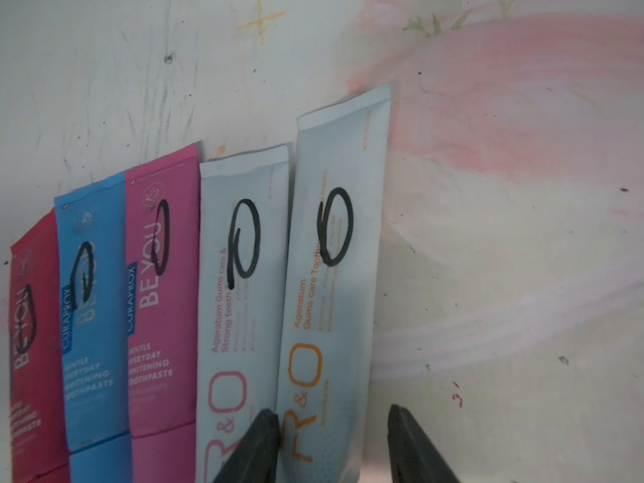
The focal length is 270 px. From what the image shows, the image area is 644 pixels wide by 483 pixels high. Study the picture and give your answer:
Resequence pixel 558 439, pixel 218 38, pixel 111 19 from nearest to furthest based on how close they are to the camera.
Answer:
1. pixel 558 439
2. pixel 218 38
3. pixel 111 19

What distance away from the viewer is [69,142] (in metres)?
0.18

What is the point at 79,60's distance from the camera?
187 mm

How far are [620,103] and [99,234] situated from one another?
0.24 meters

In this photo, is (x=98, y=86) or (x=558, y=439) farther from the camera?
(x=98, y=86)

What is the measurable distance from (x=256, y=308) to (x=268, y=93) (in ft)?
0.34

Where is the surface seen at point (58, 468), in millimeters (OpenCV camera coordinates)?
(-110, 89, 114)

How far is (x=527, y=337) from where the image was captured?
0.10 metres

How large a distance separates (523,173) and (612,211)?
0.04 metres

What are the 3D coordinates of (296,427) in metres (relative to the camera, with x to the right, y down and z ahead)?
(-0.009, 0.061, 0.093)

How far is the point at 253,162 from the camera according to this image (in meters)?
0.14

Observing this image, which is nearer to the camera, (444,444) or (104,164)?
(444,444)

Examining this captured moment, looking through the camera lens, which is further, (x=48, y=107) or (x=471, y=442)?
(x=48, y=107)

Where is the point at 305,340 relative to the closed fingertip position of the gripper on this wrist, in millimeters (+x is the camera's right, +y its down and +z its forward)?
(-11, -17, 13)

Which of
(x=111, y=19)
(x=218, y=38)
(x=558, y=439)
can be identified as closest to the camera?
(x=558, y=439)

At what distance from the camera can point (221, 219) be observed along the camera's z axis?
12.8 centimetres

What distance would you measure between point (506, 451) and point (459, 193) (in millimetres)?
95

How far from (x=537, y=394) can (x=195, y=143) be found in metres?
0.19

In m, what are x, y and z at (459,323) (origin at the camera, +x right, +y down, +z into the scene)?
(0.056, 0.031, 0.106)

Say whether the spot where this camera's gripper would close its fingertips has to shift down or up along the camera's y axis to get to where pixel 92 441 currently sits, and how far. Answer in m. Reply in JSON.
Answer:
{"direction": "down", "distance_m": 0.023}

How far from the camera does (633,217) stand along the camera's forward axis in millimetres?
98

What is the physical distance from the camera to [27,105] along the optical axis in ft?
0.64

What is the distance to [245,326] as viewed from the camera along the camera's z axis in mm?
110

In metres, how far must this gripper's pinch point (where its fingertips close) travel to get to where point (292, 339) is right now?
0.03

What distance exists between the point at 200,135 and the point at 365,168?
9.3 centimetres

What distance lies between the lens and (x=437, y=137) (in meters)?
0.12

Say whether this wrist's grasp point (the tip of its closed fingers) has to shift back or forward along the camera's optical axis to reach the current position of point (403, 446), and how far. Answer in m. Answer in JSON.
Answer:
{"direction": "back", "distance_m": 0.021}
